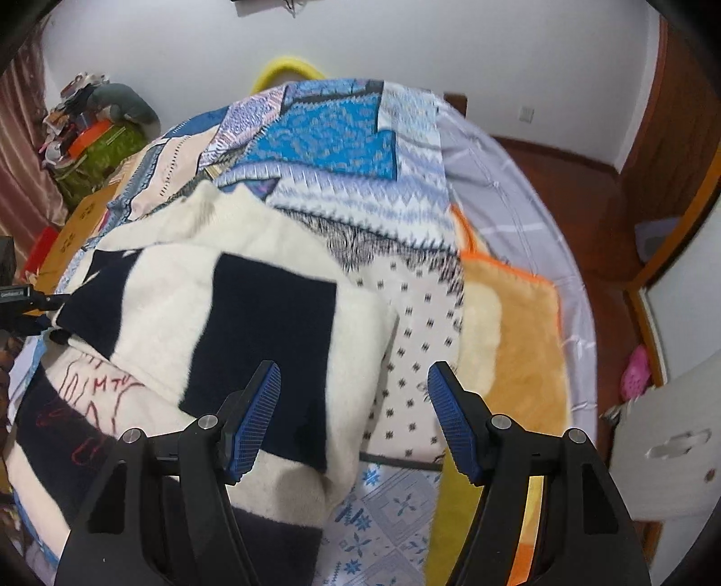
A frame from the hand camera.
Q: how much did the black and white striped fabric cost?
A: can't tell from the photo
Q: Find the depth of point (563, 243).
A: Measured from the camera, point (563, 243) is 30.9 centimetres away.
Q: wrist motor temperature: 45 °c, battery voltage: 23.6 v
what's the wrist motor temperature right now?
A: the wrist motor is at 45 °c.
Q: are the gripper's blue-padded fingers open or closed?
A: open
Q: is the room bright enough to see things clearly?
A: yes, it's well lit
